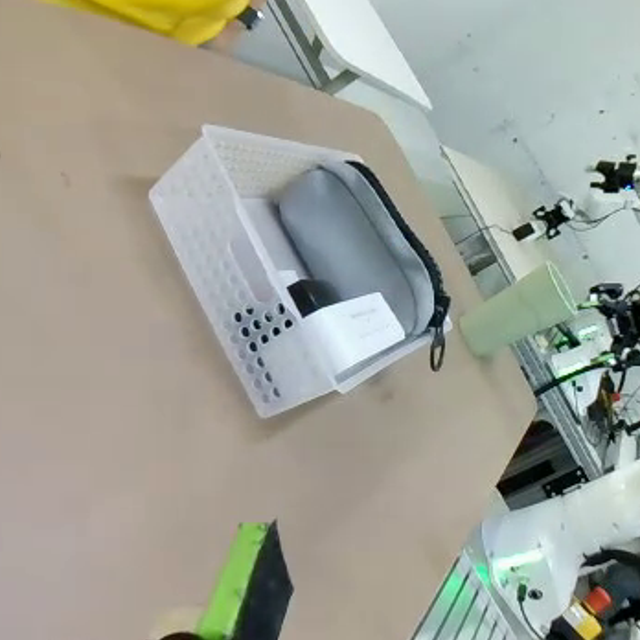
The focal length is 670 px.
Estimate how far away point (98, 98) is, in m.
0.466
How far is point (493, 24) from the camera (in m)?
3.417
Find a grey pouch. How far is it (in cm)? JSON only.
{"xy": [346, 228], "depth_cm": 62.3}
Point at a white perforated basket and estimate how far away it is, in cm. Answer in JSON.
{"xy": [216, 197], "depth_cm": 44.3}
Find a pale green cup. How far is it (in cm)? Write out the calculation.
Position in the image: (537, 302)
Edge pixels: (504, 290), (527, 336)
Size in the image = √((527 - 504)² + (336 - 290)²) = 51 px
Actual size ≈ 7.5 cm
Distance = focal length × actual size / size in the image = 670 × 7.5 / 51 = 98.5 cm
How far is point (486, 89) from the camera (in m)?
3.511
